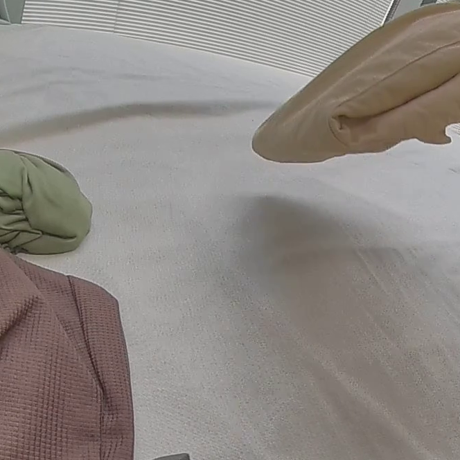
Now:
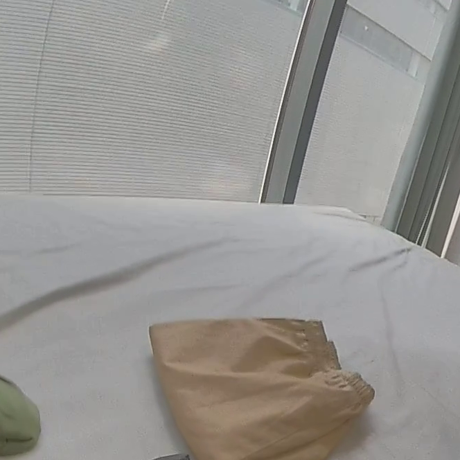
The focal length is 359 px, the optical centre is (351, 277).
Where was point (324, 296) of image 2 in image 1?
[424, 183]
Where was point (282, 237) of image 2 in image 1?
hidden
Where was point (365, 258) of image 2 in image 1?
out of view
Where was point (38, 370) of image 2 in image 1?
[100, 172]
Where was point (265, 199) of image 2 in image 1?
hidden
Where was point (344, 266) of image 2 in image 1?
[443, 165]
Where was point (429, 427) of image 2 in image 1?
out of view
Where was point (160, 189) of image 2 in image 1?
[253, 56]
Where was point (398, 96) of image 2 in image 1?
out of view
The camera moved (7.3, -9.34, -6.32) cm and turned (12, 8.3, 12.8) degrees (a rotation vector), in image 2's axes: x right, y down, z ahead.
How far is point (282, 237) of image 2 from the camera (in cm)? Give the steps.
Same point in image 1: hidden, so can't triangulate
Estimated depth ~ 108.6 cm
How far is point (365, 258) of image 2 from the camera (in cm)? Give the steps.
Same point in image 1: out of view, so can't triangulate
Estimated depth ~ 111.7 cm
